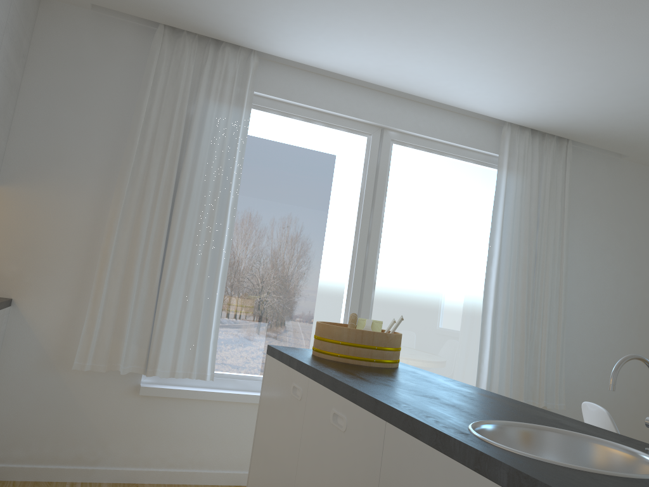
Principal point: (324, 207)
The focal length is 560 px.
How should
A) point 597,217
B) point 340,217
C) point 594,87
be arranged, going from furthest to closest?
1. point 597,217
2. point 340,217
3. point 594,87

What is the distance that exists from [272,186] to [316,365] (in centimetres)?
193

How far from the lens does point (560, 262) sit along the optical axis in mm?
4393

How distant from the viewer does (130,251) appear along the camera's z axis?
328cm

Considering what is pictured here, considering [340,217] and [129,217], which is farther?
[340,217]

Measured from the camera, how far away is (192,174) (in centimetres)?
344

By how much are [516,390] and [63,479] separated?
9.79 ft

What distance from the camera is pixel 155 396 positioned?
3.31m

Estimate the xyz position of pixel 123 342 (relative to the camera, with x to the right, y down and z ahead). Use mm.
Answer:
(-1134, 755, 3162)

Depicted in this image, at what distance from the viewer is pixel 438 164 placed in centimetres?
426

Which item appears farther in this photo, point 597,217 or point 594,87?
point 597,217

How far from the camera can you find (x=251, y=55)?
144 inches

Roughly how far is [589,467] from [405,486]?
1.47 feet

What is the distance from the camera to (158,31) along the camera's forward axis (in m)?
3.46

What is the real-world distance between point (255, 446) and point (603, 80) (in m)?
2.84

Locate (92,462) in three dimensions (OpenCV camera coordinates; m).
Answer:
(-1.31, 1.43, 3.16)

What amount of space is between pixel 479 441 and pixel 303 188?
2.82m

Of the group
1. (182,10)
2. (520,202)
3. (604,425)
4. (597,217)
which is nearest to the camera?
(604,425)

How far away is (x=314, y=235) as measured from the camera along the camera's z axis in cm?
386

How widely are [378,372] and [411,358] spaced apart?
80.8 inches

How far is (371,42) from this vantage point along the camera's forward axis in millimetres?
3313

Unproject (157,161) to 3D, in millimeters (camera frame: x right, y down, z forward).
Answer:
(-1008, -282, 3385)

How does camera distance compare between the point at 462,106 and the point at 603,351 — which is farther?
the point at 603,351
